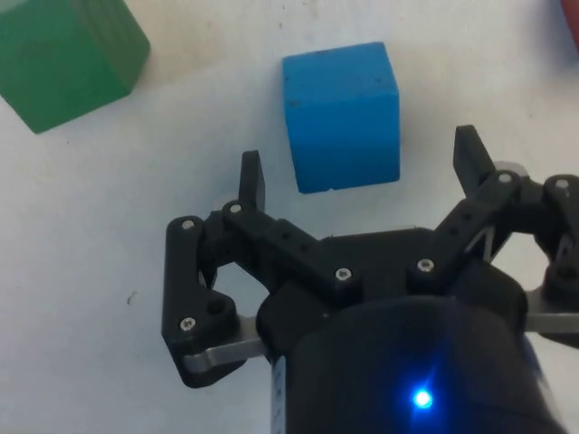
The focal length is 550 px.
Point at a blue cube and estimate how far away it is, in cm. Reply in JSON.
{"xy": [343, 117], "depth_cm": 23.8}
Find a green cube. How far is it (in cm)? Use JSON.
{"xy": [66, 56], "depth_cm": 21.7}
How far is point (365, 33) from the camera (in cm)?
26.6
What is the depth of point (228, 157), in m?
0.311
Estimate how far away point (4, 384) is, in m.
0.459
